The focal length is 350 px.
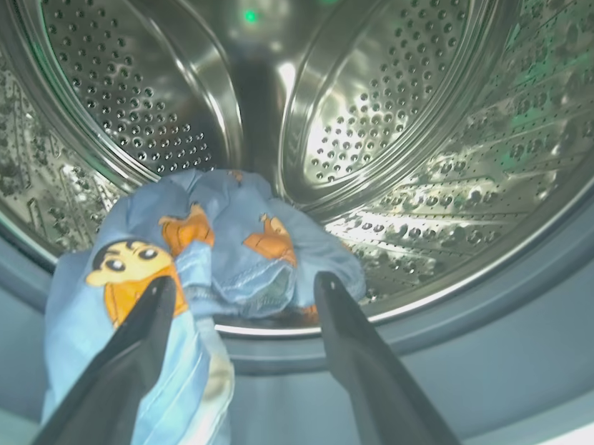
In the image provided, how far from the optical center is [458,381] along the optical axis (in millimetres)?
168

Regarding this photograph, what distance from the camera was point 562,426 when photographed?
13.4 cm

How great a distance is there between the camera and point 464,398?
16.1cm

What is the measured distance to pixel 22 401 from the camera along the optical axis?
0.349ft

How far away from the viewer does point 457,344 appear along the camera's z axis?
0.183m

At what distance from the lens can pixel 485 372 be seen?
0.541 feet
